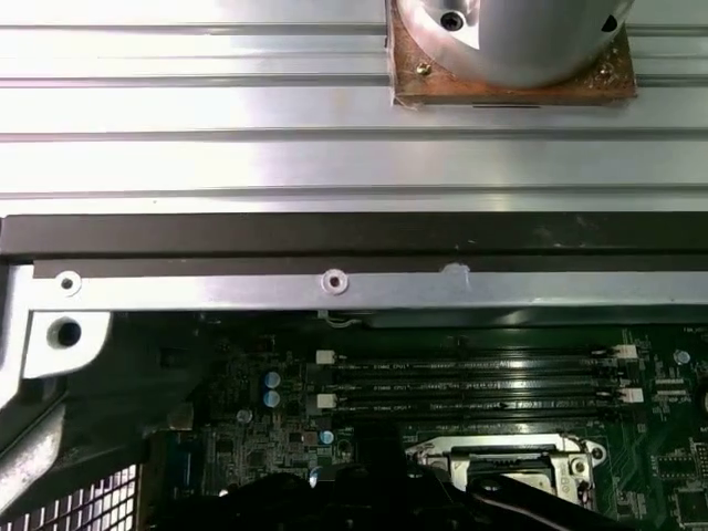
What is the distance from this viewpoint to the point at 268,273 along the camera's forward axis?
3.25 inches

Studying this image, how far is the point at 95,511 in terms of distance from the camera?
147 millimetres

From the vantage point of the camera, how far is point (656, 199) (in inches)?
10.76

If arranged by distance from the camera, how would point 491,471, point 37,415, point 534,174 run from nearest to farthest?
point 37,415, point 491,471, point 534,174

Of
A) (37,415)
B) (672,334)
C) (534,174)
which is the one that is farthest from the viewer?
(534,174)

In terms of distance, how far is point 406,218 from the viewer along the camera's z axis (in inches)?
3.31

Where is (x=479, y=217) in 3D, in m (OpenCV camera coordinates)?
(0.025, -0.010, 0.084)

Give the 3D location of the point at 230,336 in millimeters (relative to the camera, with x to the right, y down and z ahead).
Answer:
(-62, 34, 226)

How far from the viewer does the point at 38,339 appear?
0.083m

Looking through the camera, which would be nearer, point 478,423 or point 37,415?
point 37,415

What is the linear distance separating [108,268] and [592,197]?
277mm

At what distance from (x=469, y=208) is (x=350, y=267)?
20.3 centimetres

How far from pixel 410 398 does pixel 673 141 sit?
0.793ft

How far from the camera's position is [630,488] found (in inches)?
8.44

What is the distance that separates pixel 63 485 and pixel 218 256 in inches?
3.94

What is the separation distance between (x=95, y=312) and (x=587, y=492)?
0.744 ft

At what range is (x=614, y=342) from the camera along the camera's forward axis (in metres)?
0.228

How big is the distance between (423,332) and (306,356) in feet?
0.201

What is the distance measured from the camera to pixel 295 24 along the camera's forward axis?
0.297 m

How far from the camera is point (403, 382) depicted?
22.2cm

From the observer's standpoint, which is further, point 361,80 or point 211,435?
point 361,80

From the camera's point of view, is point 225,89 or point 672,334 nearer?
point 672,334

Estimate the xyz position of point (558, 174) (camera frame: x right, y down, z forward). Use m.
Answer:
(0.130, -0.061, 0.276)
